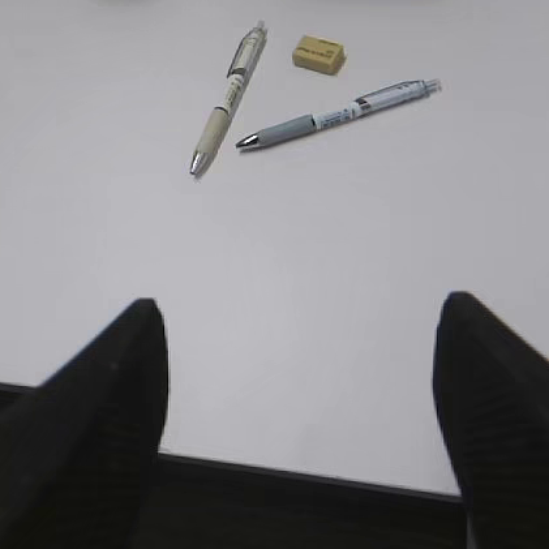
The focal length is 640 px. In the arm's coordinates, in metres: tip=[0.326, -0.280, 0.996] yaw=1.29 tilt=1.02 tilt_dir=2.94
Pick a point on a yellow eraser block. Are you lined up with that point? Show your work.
Yellow eraser block: at (316, 54)
Where the gripper would land if lowered straight down: (355, 517)
Error right in the image: about -0.010 m
Error up in the image: about 0.295 m
Image right, in the arm's axes = (cos(yaw), sin(yaw)) = (cos(1.29), sin(1.29)) = (0.277, 0.961)
Image up, in the arm's axes = (-sin(yaw), cos(yaw)) = (-0.961, 0.277)
Move = error right * image right + error up * image up = -0.010 * (0.277, 0.961) + 0.295 * (-0.961, 0.277) = (-0.286, 0.072) m
Target = tip + move = (0.326, -0.280) + (-0.286, 0.072) = (0.040, -0.208) m
Length of the move = sqrt((-0.286)^2 + 0.072^2) = 0.295 m
Lined up (within 0.02 m)? 0.295 >= 0.02, so no
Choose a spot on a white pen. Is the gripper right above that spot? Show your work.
White pen: at (249, 50)
Where the gripper would land if lowered straight down: (355, 517)
Error right in the image: about -0.058 m
Error up in the image: about 0.309 m
Image right, in the arm's axes = (cos(yaw), sin(yaw)) = (cos(1.29), sin(1.29)) = (0.277, 0.961)
Image up, in the arm's axes = (-sin(yaw), cos(yaw)) = (-0.961, 0.277)
Move = error right * image right + error up * image up = -0.058 * (0.277, 0.961) + 0.309 * (-0.961, 0.277) = (-0.313, 0.030) m
Target = tip + move = (0.326, -0.280) + (-0.313, 0.030) = (0.013, -0.250) m
Length of the move = sqrt((-0.313)^2 + 0.030^2) = 0.314 m
Lined up (within 0.02 m)? 0.314 >= 0.02, so no
